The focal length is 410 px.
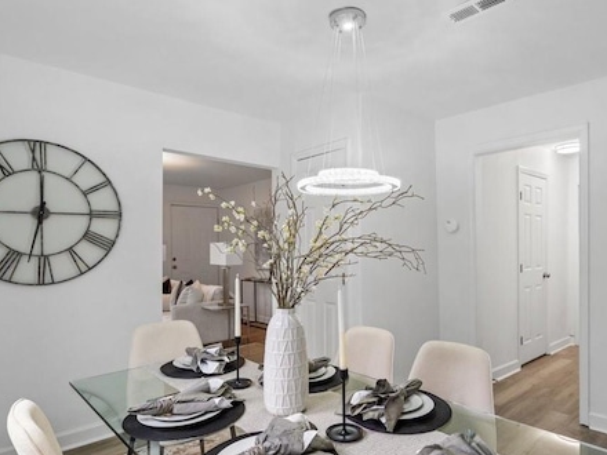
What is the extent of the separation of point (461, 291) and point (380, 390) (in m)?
2.35

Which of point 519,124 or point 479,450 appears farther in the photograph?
point 519,124

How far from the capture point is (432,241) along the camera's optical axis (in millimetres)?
3653

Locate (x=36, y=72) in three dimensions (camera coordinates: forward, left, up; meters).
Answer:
(2.79, 1.63, 0.95)

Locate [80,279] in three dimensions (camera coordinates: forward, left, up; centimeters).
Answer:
(287, 145, -35)

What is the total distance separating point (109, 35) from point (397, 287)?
257cm

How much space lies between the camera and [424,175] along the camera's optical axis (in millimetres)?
3615

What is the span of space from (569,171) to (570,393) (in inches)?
111

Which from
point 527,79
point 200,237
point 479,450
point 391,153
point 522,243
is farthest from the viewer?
point 200,237

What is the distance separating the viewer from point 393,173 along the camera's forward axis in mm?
3385

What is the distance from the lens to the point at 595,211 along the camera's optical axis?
107 inches

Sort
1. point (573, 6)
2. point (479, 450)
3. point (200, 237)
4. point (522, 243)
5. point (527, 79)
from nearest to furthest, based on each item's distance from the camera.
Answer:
point (479, 450)
point (573, 6)
point (527, 79)
point (522, 243)
point (200, 237)

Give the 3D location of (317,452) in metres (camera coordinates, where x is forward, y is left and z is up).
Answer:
(1.04, -0.04, -0.58)

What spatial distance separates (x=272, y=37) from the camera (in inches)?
92.4

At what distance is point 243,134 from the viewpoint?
371 cm

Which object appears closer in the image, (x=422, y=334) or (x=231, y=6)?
(x=231, y=6)

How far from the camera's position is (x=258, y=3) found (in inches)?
80.0

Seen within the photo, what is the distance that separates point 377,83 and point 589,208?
5.76 ft

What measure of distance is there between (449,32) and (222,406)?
7.04ft

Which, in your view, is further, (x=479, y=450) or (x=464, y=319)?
(x=464, y=319)

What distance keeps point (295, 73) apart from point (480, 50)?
3.86ft

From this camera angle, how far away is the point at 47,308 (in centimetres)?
275

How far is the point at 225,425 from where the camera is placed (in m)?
1.33
